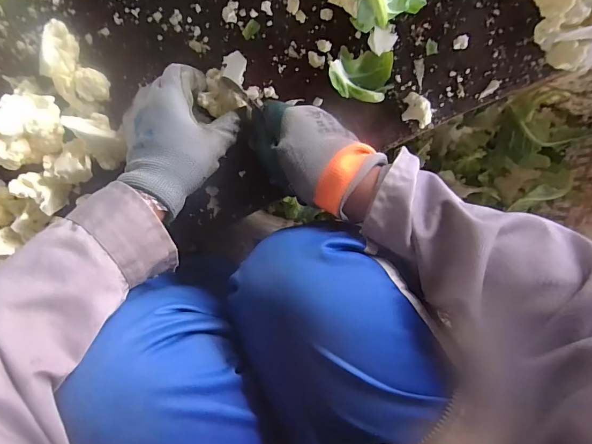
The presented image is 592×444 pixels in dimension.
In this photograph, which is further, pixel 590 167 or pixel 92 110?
pixel 590 167

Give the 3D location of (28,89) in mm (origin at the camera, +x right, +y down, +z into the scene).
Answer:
(-283, -139, 379)

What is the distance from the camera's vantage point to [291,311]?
0.262 meters

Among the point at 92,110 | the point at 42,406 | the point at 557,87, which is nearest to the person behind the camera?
the point at 42,406

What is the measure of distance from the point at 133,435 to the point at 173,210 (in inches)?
6.74

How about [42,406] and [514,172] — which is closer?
[42,406]

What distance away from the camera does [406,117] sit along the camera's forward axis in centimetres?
38.4

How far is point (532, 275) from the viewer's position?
0.250 metres

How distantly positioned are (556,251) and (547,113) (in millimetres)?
493

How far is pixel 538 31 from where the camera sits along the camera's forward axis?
346mm

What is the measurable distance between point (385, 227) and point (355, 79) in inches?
7.43

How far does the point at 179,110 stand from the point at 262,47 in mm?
135

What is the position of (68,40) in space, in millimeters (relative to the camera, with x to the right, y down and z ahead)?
(-233, -185, 370)

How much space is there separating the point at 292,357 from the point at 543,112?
630mm

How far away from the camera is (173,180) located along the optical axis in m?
0.300

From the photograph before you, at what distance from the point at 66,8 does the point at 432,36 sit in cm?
38.2

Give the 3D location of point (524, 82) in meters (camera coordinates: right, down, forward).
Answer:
(0.228, -0.139, 0.385)

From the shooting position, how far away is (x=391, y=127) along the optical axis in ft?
1.290

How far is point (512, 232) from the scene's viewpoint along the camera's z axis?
26.9 cm

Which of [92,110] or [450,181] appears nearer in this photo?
[92,110]

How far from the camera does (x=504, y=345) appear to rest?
0.782 feet

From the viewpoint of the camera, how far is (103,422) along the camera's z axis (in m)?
0.239

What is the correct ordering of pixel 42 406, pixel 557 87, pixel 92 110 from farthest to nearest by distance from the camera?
1. pixel 557 87
2. pixel 92 110
3. pixel 42 406
